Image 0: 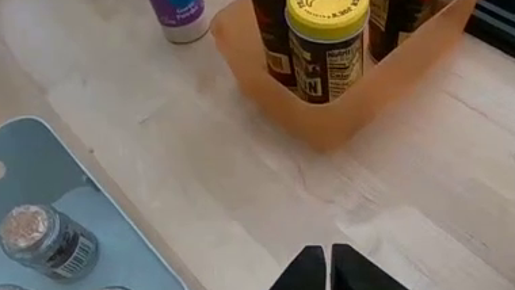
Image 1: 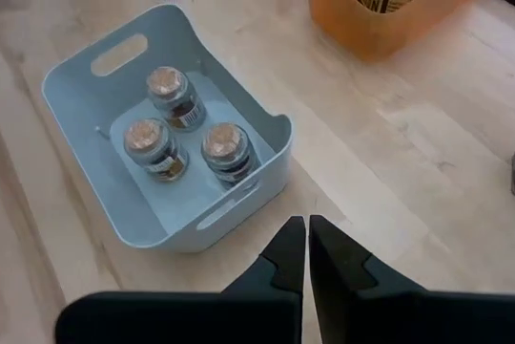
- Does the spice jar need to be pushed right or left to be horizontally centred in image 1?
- Right.
